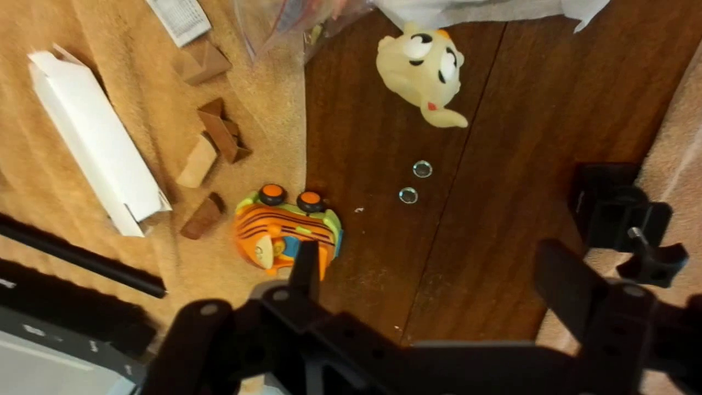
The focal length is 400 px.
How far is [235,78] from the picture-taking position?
1.222 feet

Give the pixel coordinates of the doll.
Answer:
(413, 68)

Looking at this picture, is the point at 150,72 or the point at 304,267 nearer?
the point at 304,267

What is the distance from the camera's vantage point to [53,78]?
36.9 centimetres

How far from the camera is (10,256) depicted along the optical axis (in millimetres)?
631

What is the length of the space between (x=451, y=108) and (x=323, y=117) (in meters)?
0.123

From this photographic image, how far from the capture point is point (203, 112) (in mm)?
395

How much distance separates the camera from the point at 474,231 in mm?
434

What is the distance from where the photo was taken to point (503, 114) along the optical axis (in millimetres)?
359

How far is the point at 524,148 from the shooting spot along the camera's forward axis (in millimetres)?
373

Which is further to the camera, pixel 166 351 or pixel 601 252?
pixel 601 252

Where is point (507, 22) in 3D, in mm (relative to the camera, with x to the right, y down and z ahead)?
(121, -141, 318)

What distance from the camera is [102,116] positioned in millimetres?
400

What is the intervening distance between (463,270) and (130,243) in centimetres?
44.7

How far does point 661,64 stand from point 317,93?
0.925ft

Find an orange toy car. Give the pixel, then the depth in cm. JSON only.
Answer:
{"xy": [285, 227], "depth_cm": 42.3}

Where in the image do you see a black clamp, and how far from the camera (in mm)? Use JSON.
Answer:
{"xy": [620, 219], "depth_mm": 328}

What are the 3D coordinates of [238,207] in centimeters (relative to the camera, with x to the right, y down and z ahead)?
(-12.8, 0.7, 45.0)

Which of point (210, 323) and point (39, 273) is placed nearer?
point (210, 323)

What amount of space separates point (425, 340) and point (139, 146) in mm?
433
